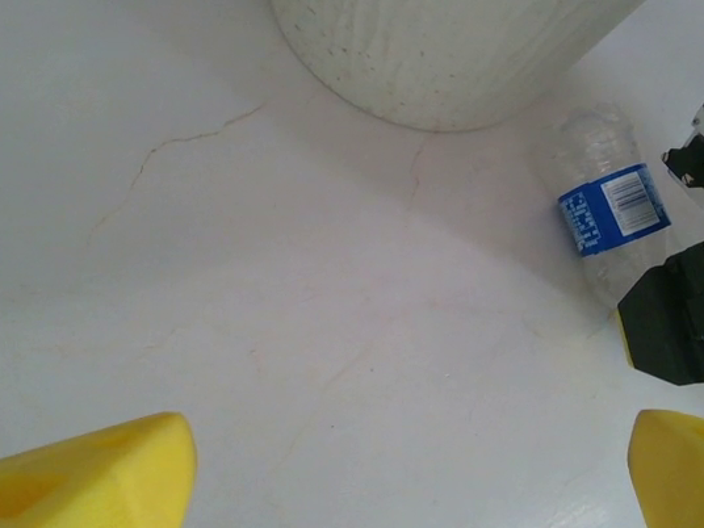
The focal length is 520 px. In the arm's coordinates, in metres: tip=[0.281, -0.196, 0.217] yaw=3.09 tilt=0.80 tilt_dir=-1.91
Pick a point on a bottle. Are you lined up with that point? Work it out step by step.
Bottle: pixel (599, 180)
Spot straight below the gripper: (309, 423)
Offset right in the picture ≈ 0.157 m
Offset up in the picture ≈ 0.133 m
Picture right, in the arm's axes = (cos(yaw), sin(yaw)) = (cos(3.09), sin(3.09)) = (-0.999, 0.052)
Picture up, in the arm's axes = (-sin(yaw), cos(yaw)) = (-0.052, -0.999)
Move = offset right * picture right + offset up * picture up = 0.157 * (-0.999, 0.052) + 0.133 * (-0.052, -0.999) = (-0.164, -0.125) m
Target = tip + move = (0.281, -0.196) + (-0.164, -0.125) = (0.117, -0.321) m
Distance to move = sqrt((-0.164)^2 + (-0.125)^2) = 0.206 m
Lined up (within 0.02 m)? 0.206 >= 0.02, so no
